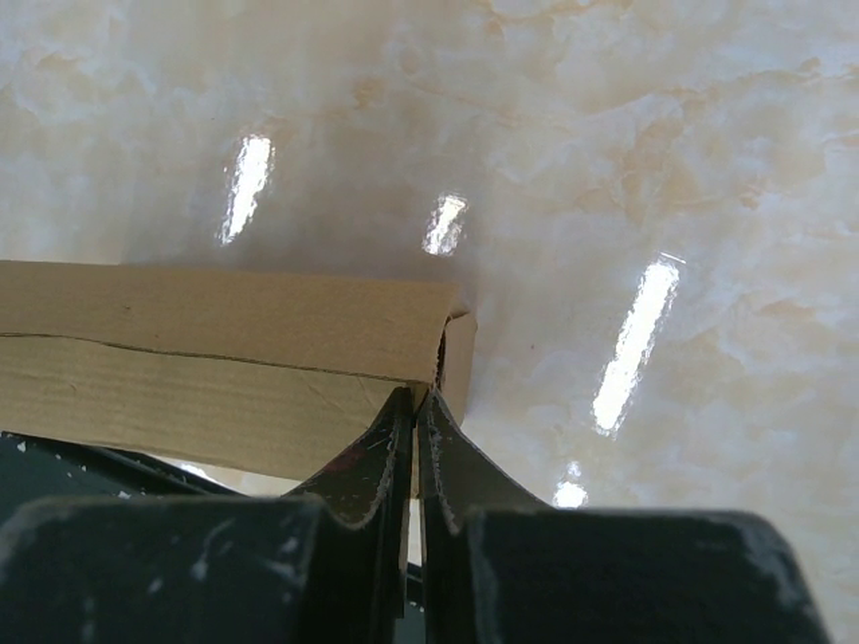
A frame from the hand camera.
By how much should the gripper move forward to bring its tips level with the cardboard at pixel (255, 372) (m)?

0.010

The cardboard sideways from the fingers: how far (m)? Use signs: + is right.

-0.048

